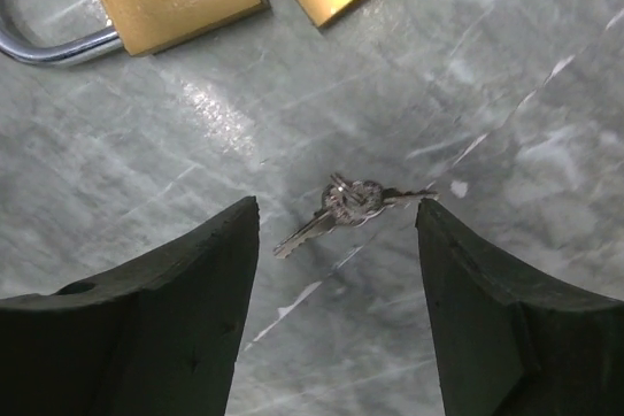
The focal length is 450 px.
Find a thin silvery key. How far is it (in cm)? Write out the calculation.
Position in the image: (351, 203)
Edges: (336, 174), (356, 225)
Span in pixels = sqrt((356 - 336)**2 + (225 - 174)**2) = 55 px
Real span ~ 2.1 cm
Depth = focal length * real span / span in pixels = 450 * 2.1 / 55 = 17.2 cm
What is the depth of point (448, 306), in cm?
10.0
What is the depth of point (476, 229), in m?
0.171
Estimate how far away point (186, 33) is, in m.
0.151
